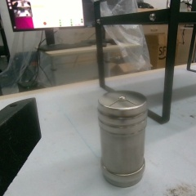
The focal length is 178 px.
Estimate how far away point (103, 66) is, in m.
0.412
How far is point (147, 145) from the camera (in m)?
0.216
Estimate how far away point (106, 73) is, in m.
1.897
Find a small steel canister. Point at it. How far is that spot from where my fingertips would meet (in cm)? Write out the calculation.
Where the fingertips would meet: pixel (123, 110), depth: about 11.4 cm
Small steel canister: pixel (122, 137), depth: about 14.1 cm
Ahead = object depth - fingertip depth = 14.1 - 11.4 = 2.7 cm
Right of the fingertips: about 0.2 cm
Down from the fingertips: about 2.4 cm
Distance = sqrt(ahead^2 + right^2 + down^2) = sqrt(2.7^2 + 0.2^2 + 2.4^2) = 3.6 cm
